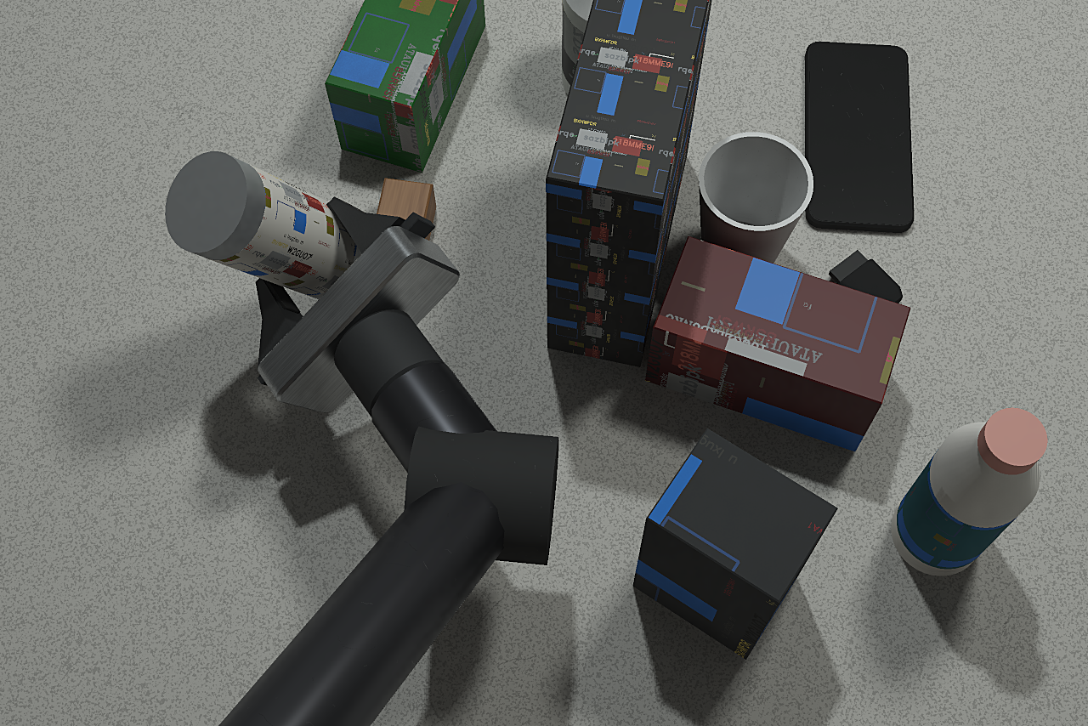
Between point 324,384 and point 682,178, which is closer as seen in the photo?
point 324,384

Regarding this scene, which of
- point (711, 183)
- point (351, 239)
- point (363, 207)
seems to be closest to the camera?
point (351, 239)

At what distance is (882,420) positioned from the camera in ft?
2.815

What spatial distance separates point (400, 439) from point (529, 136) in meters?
0.295

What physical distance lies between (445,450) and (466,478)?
0.059 ft

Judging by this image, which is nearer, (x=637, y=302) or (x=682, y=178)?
(x=637, y=302)

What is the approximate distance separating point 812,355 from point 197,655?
1.259ft

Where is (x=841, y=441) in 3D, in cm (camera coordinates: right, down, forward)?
(17.6, 4.7, 84.3)

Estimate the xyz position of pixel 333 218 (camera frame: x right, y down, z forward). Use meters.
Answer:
(-0.117, -0.080, 0.792)

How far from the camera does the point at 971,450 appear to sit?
707 mm

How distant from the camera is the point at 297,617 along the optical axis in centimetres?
81.1

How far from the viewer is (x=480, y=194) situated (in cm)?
92.3

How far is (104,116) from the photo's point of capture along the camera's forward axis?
949mm

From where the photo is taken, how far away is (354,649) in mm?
604

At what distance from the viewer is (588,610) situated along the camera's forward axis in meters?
0.812

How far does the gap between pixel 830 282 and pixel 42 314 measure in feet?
1.585

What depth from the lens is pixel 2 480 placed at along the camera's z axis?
2.775 feet
